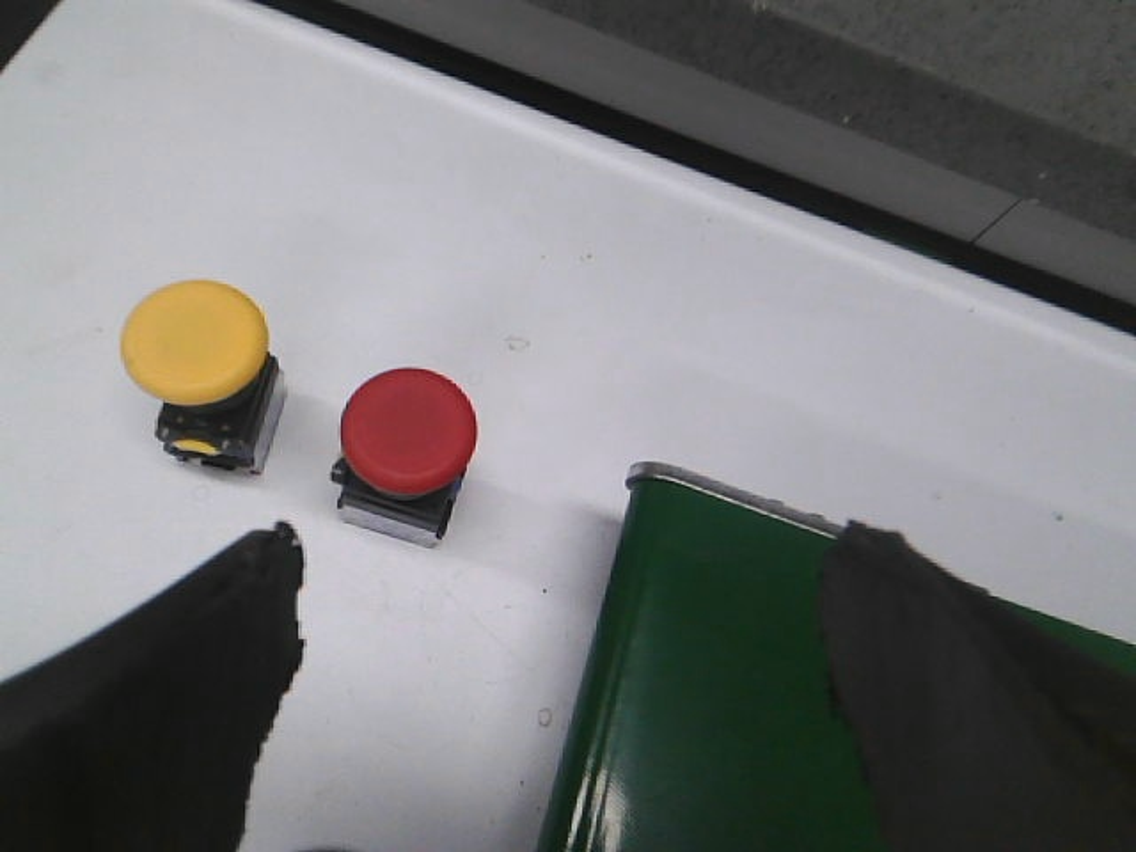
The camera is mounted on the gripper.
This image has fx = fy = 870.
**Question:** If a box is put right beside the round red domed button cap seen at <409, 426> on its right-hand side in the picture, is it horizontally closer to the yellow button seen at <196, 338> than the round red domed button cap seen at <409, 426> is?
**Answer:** no

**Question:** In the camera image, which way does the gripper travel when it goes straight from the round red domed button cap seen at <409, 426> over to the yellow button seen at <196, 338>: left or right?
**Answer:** left

